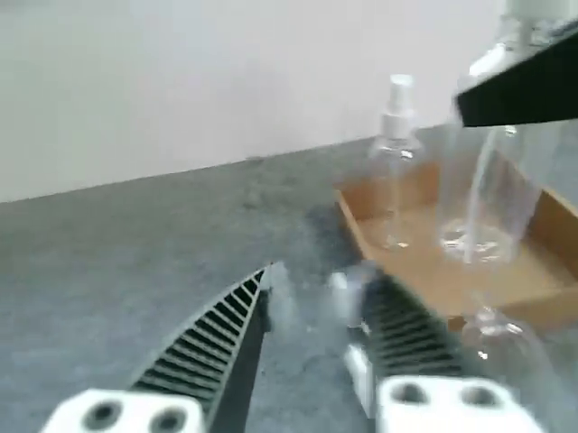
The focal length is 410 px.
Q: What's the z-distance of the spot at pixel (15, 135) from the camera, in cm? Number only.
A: 45.5
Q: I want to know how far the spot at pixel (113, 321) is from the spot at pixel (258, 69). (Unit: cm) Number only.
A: 28.2
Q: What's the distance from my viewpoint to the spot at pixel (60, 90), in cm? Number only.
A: 42.9
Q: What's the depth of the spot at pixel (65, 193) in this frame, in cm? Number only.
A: 46.7
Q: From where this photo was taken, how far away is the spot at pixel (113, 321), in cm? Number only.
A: 31.6
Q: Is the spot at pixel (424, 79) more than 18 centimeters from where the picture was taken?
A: Yes
